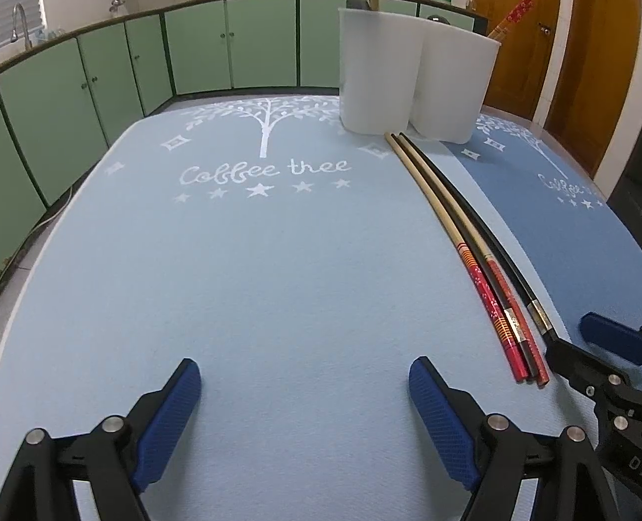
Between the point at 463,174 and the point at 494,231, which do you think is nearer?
the point at 494,231

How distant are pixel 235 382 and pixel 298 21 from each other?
2045 mm

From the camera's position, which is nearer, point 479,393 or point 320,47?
point 479,393

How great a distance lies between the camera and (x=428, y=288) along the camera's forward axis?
5.97 inches

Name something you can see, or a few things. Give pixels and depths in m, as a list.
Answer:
- light blue mat (230, 287): 0.146 m
- white two-part utensil holder (409, 73): 0.224 m

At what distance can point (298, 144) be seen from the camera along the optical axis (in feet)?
0.81

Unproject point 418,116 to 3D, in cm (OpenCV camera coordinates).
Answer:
(9.8, -14.4, 27.0)

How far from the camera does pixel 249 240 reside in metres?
0.17

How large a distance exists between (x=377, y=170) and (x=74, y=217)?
0.802 feet

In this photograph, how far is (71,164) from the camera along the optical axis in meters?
1.00

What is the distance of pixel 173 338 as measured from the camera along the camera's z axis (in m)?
0.12

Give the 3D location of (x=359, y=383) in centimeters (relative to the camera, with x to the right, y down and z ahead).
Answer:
(1.6, 5.0, 11.7)

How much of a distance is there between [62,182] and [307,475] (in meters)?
1.53

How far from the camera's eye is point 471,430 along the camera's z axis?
68 mm

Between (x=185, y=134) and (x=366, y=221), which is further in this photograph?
(x=185, y=134)

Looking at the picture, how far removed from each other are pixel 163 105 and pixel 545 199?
228.1cm

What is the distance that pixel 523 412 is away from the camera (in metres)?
0.10

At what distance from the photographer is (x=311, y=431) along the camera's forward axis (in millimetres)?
103
